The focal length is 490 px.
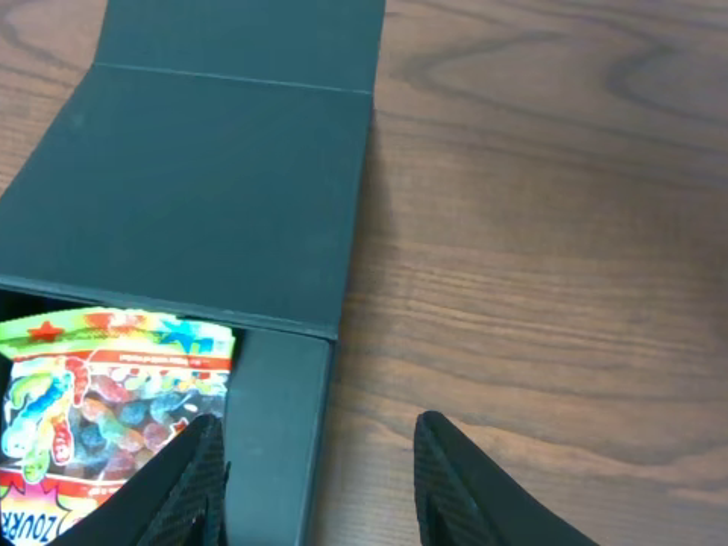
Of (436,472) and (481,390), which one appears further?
(481,390)

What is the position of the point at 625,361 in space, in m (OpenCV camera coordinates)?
(0.160, 0.055, 0.320)

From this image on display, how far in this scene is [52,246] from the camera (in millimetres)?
242

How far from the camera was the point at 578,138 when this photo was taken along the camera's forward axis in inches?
13.31

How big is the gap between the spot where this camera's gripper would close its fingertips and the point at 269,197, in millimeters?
198

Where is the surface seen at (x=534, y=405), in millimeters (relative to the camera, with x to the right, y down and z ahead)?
(103, 81, 314)

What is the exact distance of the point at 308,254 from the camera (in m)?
0.253

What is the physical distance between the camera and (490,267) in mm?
324

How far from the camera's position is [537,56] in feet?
1.132

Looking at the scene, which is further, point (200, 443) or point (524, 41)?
point (524, 41)

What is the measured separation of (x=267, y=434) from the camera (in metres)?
0.301

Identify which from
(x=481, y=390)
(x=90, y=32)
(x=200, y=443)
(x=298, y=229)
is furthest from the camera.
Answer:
(x=90, y=32)

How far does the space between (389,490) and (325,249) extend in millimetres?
156

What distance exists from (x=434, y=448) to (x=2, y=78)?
15.89 inches

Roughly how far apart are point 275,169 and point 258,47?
111 millimetres

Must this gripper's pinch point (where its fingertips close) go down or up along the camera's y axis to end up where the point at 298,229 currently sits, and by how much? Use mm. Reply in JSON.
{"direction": "up", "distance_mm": 57}

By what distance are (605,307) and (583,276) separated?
0.023 m

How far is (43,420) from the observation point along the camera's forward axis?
270 mm

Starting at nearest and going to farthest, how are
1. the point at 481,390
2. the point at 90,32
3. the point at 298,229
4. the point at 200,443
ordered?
the point at 200,443 → the point at 298,229 → the point at 481,390 → the point at 90,32

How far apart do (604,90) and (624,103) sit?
0.051 ft

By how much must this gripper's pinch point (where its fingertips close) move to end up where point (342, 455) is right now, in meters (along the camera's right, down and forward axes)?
(-0.004, 0.078, 0.210)

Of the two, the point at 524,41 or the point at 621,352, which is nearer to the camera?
the point at 621,352

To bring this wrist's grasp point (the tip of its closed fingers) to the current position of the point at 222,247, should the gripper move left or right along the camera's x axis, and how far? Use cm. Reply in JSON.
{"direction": "left", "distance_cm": 6.4}

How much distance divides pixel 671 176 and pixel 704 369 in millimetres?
122

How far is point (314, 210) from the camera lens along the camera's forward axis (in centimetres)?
26.9

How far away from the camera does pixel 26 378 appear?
0.867 ft

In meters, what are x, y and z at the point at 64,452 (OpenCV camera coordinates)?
(-0.174, 0.105, 0.269)
